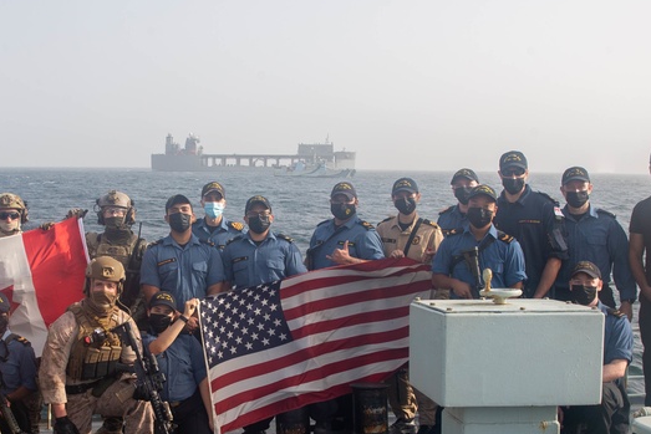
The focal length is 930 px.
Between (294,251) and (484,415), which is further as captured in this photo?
(294,251)

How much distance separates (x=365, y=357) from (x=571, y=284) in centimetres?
155

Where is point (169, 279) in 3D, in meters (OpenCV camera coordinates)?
(-1.16, 0.47, 6.85)

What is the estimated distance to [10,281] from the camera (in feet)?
23.6

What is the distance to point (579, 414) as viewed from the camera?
6.17m

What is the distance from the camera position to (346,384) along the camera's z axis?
6.68 meters

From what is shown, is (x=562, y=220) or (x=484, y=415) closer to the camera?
(x=484, y=415)

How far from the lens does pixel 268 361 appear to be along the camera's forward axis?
6.61 meters

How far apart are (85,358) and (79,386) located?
0.20 metres

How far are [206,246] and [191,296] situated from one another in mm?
414

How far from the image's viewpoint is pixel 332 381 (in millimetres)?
6685

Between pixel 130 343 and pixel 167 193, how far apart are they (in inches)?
2060

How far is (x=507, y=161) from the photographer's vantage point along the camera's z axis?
23.6 ft

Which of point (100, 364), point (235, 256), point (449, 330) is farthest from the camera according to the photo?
point (235, 256)

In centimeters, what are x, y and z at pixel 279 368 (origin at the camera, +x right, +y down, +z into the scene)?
(-33, 109, 663)

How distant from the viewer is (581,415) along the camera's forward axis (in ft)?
20.2

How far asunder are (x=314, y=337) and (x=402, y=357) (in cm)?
67

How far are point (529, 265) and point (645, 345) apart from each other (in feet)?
3.26

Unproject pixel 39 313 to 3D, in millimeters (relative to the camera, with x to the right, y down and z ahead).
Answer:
(-2315, 786, 7294)

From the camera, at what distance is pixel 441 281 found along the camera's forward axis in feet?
21.8

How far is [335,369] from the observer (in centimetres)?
673

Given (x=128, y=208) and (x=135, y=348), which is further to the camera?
(x=128, y=208)

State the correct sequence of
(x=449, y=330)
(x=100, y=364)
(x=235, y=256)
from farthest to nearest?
(x=235, y=256), (x=100, y=364), (x=449, y=330)
